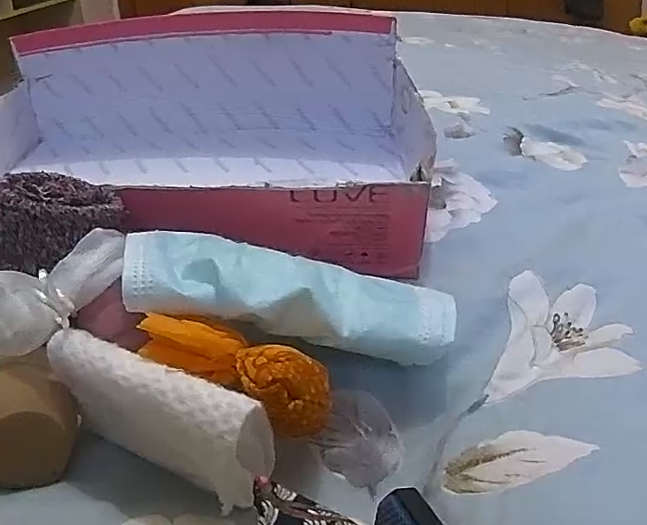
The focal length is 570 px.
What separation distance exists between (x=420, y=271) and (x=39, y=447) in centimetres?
18.9

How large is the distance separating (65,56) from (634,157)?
18.29 inches

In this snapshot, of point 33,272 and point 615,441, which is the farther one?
point 33,272

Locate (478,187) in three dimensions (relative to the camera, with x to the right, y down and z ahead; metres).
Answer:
(0.096, -0.047, 0.341)

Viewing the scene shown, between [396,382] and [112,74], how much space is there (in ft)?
0.99

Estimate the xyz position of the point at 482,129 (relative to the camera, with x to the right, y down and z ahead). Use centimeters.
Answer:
(12.3, -10.2, 41.7)

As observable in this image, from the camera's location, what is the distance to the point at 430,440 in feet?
0.65

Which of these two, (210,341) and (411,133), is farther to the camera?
(411,133)

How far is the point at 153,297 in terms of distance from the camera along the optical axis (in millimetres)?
185

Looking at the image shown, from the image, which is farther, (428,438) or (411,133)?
(411,133)

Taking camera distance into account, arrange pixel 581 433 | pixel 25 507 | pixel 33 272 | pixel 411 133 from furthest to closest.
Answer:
pixel 411 133 > pixel 33 272 > pixel 581 433 > pixel 25 507

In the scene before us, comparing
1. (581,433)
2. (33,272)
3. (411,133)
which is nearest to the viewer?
(581,433)

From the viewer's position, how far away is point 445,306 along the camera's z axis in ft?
0.73

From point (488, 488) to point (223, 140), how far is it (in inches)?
11.79

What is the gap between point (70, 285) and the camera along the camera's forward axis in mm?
197

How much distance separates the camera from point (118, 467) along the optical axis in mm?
182

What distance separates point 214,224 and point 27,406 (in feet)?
0.41

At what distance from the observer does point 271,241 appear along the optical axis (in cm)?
26.5

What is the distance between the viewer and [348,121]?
405 mm

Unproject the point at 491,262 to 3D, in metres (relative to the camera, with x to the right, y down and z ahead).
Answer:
(0.084, -0.002, 0.278)

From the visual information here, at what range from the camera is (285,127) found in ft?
1.34

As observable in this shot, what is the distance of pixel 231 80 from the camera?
1.268ft

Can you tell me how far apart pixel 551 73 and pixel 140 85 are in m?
0.59
